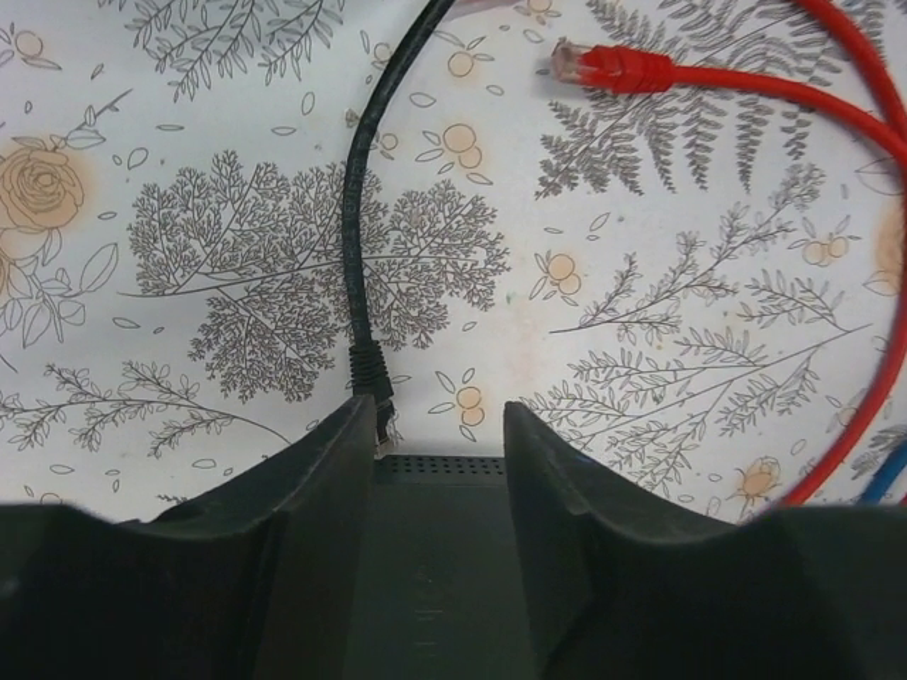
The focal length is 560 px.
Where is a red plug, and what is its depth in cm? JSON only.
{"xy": [618, 70], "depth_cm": 18.3}
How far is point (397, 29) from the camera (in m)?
0.184
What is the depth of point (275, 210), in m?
0.193
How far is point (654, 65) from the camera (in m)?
0.186
